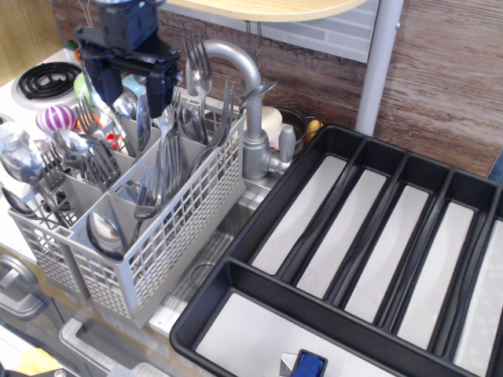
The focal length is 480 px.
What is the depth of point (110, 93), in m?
0.457
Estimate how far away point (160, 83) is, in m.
0.415
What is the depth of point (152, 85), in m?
0.418
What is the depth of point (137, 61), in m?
0.427
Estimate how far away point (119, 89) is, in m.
0.469
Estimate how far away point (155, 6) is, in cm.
41.6
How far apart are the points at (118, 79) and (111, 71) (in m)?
0.014
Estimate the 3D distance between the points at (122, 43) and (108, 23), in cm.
1.9
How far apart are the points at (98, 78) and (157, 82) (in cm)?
6.4
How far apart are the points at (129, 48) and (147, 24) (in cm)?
2.8
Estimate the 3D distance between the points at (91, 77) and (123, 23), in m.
0.075
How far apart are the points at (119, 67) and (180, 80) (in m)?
0.058
